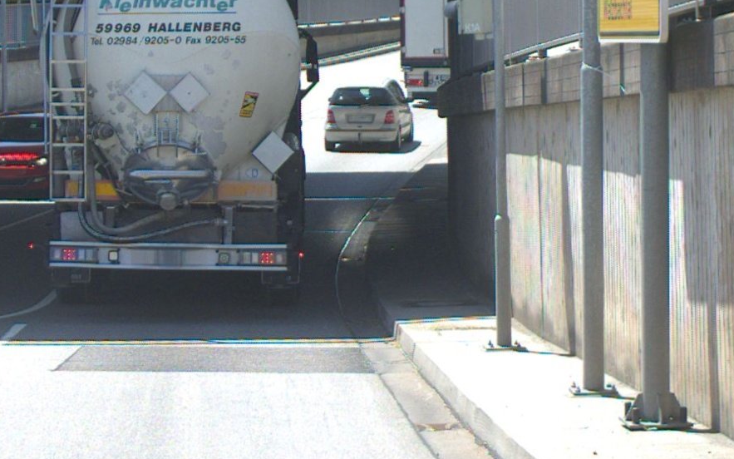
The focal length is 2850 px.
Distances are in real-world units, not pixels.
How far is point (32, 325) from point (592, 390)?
9387 mm

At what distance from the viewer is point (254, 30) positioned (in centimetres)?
2641

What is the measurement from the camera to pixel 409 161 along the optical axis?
191 feet

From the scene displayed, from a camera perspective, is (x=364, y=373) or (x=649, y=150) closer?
(x=649, y=150)

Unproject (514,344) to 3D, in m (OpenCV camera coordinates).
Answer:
(1.14, 0.89, 22.18)

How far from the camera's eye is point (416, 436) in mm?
17360

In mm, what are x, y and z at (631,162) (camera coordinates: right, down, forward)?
(1732, -437, 18779)

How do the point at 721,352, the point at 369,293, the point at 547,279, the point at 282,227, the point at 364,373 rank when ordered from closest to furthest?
the point at 721,352, the point at 364,373, the point at 547,279, the point at 282,227, the point at 369,293

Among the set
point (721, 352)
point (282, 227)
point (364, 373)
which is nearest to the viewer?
point (721, 352)

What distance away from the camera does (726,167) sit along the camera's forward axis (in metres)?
15.6

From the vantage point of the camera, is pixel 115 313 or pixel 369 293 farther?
pixel 369 293

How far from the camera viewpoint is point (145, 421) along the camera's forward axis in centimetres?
1804

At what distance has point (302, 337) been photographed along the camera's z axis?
2543cm

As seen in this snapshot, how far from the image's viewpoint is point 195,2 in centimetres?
2639

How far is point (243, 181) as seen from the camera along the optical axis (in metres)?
26.8

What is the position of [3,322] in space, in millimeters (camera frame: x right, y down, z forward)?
(-3442, 874, 26905)

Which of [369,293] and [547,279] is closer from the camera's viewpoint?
[547,279]

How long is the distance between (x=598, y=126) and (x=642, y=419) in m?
4.50

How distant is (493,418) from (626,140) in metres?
1.92

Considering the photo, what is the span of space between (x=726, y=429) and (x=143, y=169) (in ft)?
38.7

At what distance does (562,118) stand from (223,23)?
477 cm

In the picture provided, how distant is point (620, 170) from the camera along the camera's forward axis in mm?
17584

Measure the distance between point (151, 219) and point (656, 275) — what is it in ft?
31.4
